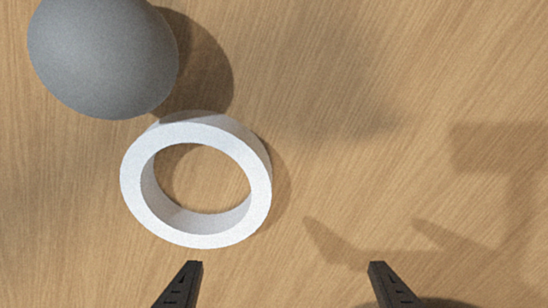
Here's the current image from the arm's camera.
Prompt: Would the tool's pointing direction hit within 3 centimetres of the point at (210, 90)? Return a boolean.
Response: false

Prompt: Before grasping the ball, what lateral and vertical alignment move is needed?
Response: Move the gripper 7.6 centimetres to the left and 8.5 centimetres up.

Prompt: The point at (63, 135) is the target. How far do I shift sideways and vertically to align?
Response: Shift 15.3 centimetres to the left and 1.9 centimetres up.

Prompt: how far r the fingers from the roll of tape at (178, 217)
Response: 12.3 centimetres.

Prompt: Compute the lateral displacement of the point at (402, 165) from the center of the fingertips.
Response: 9.0 centimetres to the right.

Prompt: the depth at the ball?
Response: About 12.5 centimetres.

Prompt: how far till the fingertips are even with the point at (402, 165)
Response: That'd be 9.2 centimetres.

